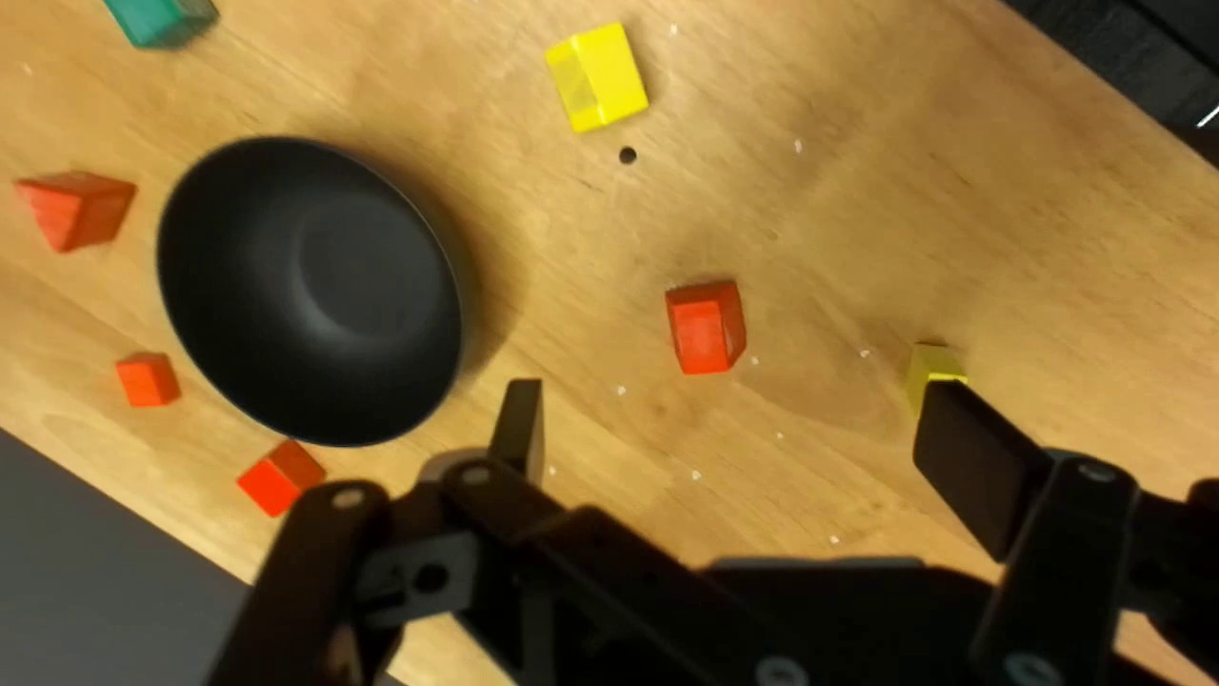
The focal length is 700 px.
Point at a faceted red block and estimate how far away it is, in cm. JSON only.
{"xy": [704, 330], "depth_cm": 35.6}
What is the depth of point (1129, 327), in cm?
34.9
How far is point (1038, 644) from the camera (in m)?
0.071
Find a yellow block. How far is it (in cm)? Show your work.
Pixel: (934, 365)
Edge pixels: (908, 383), (957, 359)
Apparent size = √((957 - 908)² + (383 - 359)²) = 55 px
True size ≈ 2.6 cm
Depth = focal length × true size / apparent size = 700 × 2.6 / 55 = 33.1 cm
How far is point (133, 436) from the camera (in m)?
0.510
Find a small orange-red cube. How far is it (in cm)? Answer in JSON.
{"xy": [148, 379], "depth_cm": 46.4}
